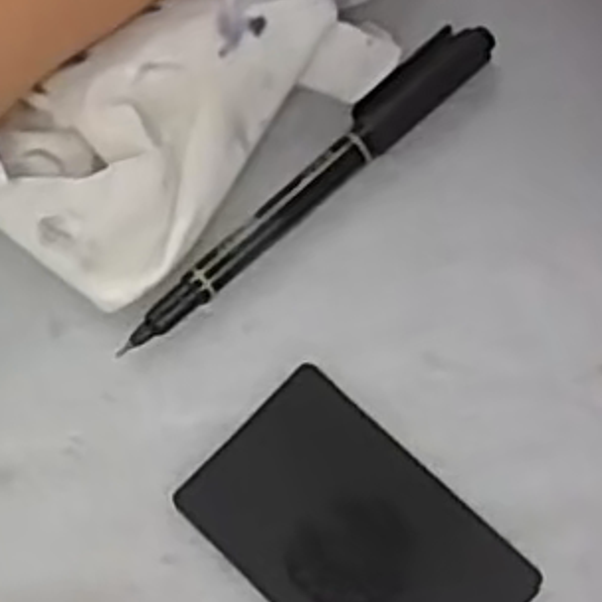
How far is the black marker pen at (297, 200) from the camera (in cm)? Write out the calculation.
Edges: (117, 352), (487, 30)
Physical span parallel to the image plane ~ 13.6 cm
Span in the image = sqrt((487 - 117)**2 + (352 - 30)**2) = 490 px
Focal length ~ 1200 px
Depth = focal length * physical span / span in the image = 1200 * 13.6 / 490 = 33.3 cm
